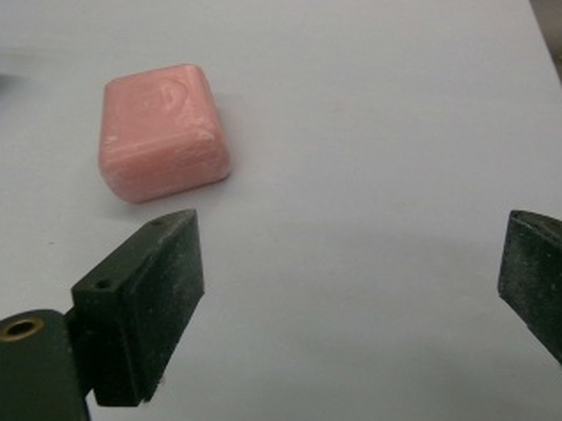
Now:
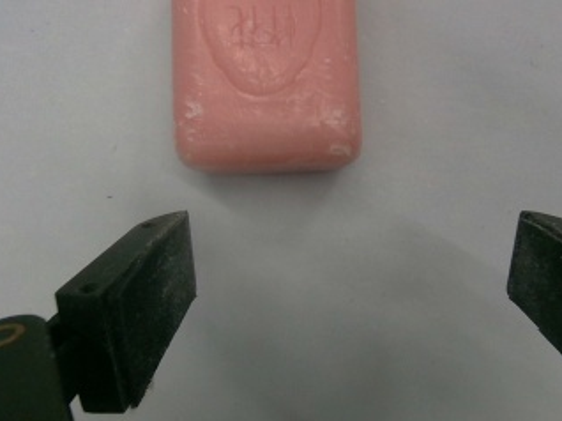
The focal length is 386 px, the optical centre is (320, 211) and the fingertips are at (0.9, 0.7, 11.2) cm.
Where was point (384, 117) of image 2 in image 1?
[250, 151]
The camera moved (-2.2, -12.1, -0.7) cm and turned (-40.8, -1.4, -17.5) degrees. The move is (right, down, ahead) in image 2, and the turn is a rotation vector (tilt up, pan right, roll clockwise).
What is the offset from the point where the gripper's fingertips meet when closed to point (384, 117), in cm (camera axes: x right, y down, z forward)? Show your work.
Match in image 1: (250, 151)
Lens distortion: small
Corrected for the turn = (250, 151) rotated by (40.8, 1.4, 17.5) degrees = (316, -270)
Parallax in y = -270 − 117 = -387 px
Pixels from centre = -270 − 211 = -481 px
Depth = (focal length × move down − pixels from centre × move ahead) / parallax = (386 × (-12.1) − (-481) × (-0.7)) / (-387) = (-4670.6 − 336.7) / (-387) = -5007.3 / (-387) = 12.9 cm
Right of the camera = (x − centre x) × depth / focal length = (384 − 320) × 12.9 / 386 = 2.1 cm
Down from the camera = (y − centre y) × depth / focal length = (117 − 211) × 12.9 / 386 = -3.1 cm
Offset = (right, down, depth) − fingertips = (2.1, -3.1, 12.9) − (0.9, 0.7, 11.2) = (1.2, -3.8, 1.7) cm
Would closing now pinch that exact spot? no
